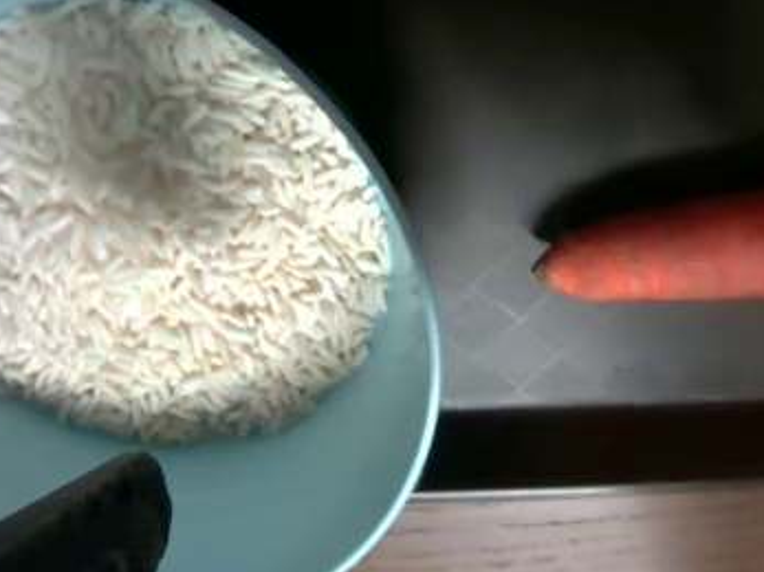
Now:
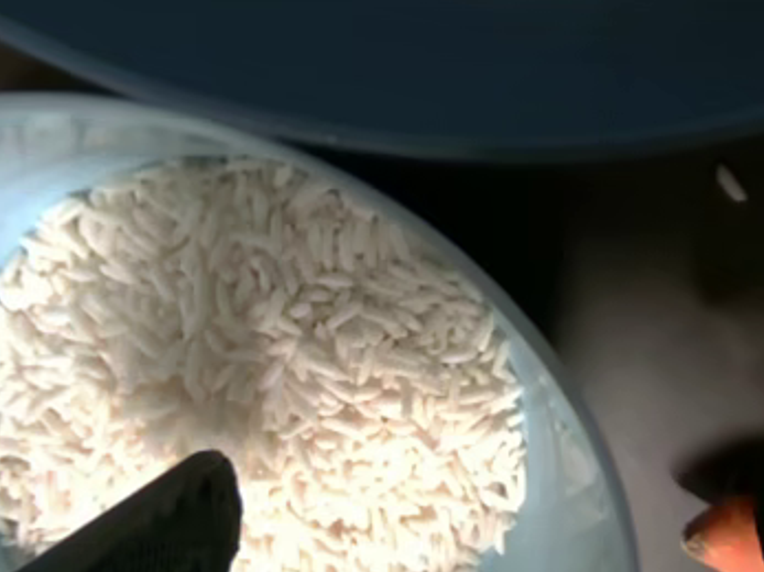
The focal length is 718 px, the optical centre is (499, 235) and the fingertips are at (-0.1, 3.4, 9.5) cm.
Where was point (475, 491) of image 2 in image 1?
[350, 260]
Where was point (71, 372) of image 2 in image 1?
out of view
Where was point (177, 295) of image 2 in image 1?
[50, 125]
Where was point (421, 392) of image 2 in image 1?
[278, 177]
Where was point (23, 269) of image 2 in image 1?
out of view
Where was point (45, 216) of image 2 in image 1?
out of view
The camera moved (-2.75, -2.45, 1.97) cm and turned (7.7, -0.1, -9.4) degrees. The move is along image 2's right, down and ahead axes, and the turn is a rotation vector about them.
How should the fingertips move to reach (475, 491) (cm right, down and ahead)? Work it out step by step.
In image 1: (350, 260)
Lens distortion: small
With the camera's turn undone = (350, 260) rotated by (-7.7, 0.1, 9.4) degrees = (340, 332)
Disparity in y = 332 - 491 = -159 px
Pixels from centre = 332 - 235 = 97 px
Depth = (focal length × move down - pixels from centre × move ahead) / disparity = (718 × (-2.45) - 97 × 1.97) / (-159) = (-1759.1 - 191.09) / (-159) = -1950.19 / (-159) = 12.3 cm
Right of the camera = (x - centre x) × depth / focal length = (475 - 499) × 12.3 / 718 = -0.4 cm
Down from the camera = (y - centre y) × depth / focal length = (491 - 235) × 12.3 / 718 = 4.4 cm
Offset = (right, down, depth) - fingertips = (-0.4, 4.4, 12.3) - (-0.1, 3.4, 9.5) = (-0.3, 1.0, 2.8) cm
Would the fingertips close on that exact spot? no
